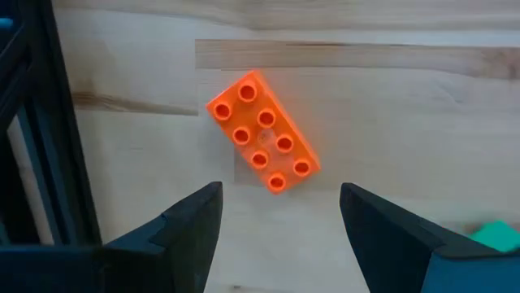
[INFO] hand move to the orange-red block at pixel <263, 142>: left 0.9 centimeters, up 1.0 centimeters, forward 3.9 centimeters
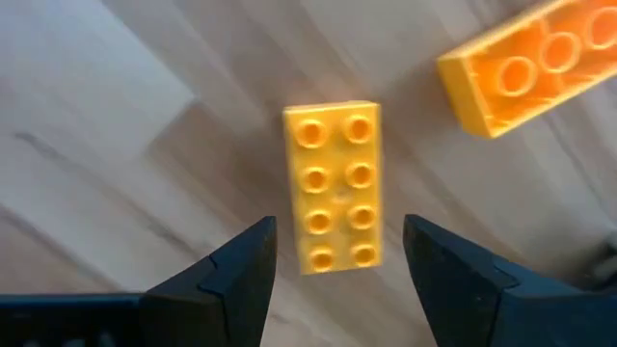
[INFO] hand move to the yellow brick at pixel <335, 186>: left 0.3 centimeters, up 1.4 centimeters, forward 0.4 centimeters
